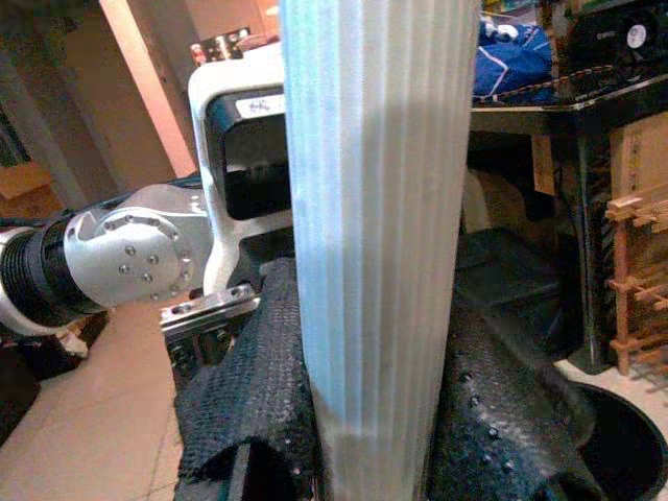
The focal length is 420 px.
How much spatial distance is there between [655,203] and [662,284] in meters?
0.192

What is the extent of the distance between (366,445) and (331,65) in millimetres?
59

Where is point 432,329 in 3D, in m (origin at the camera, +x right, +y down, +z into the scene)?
(0.014, 0.013, 0.061)

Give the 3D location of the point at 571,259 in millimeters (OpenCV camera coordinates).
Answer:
(579, 39, 1016)

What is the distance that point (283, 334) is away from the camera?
0.224 ft

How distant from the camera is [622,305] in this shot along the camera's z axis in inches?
37.75

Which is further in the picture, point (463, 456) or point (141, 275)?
point (141, 275)

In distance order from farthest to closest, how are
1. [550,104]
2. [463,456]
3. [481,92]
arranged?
[481,92] → [550,104] → [463,456]

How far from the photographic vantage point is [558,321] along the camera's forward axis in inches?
42.58

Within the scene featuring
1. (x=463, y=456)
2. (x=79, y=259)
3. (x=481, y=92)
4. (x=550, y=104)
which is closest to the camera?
(x=463, y=456)

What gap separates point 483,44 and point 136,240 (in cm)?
136.6

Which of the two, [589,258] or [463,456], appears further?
[589,258]

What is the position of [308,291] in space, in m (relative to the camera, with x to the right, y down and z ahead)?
(-0.004, 0.007, 0.061)

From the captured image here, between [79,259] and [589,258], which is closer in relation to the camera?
[79,259]

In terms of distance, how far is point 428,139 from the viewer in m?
0.070

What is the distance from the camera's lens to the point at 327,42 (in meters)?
0.063

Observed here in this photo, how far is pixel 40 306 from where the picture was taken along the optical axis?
0.843ft

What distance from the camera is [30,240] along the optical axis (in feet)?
0.841

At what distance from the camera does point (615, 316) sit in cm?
100.6

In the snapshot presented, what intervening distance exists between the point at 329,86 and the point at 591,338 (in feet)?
3.839

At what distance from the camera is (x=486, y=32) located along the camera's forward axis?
131.4cm

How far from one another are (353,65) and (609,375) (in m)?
1.236

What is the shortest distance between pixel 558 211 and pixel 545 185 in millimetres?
173
